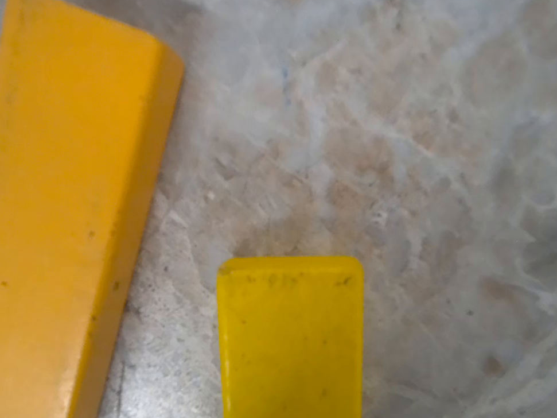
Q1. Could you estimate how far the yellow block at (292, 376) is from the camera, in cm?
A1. 7.6 cm

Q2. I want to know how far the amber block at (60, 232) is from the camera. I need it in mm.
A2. 81 mm

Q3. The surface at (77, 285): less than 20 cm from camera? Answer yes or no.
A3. yes

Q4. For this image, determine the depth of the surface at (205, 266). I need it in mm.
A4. 93 mm

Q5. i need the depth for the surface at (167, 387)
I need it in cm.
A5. 9.5 cm

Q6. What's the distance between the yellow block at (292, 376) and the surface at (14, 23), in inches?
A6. 3.3 in

